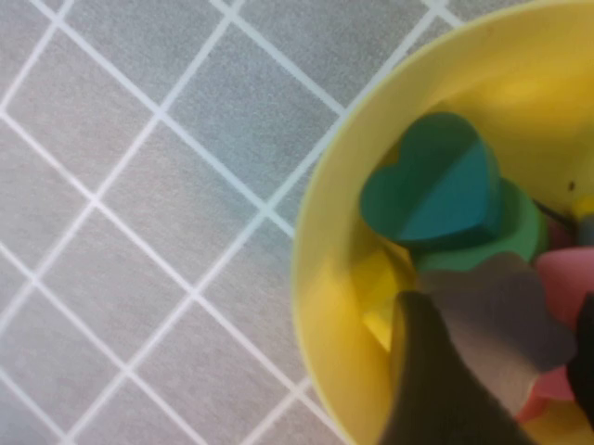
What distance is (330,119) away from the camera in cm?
17.2

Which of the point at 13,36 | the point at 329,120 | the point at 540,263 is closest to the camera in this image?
the point at 540,263

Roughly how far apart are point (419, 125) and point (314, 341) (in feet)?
0.196

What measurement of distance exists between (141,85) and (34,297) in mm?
87

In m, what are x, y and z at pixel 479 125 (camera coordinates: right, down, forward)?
(0.051, -0.028, 0.151)

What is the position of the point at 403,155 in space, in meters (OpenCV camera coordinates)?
(0.029, -0.019, 0.142)

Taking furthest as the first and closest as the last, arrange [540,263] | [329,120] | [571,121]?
[329,120] > [571,121] > [540,263]

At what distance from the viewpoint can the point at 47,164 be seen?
0.200 metres

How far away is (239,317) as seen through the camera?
18.6 cm

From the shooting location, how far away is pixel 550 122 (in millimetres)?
149

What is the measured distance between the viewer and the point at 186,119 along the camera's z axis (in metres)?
0.184

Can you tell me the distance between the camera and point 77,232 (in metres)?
0.200

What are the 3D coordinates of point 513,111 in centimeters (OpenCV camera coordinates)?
(5.9, -3.1, 14.9)

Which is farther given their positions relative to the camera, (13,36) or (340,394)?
(13,36)

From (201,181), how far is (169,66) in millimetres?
39

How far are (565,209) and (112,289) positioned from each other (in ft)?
0.480

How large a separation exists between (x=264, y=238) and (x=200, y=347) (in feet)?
0.145

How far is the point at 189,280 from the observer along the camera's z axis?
19.0 centimetres

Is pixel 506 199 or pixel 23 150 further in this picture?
pixel 23 150

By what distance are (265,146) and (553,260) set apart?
0.091 m

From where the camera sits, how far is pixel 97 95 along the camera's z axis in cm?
19.2

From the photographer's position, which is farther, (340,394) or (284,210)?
(284,210)

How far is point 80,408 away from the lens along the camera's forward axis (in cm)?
20.7
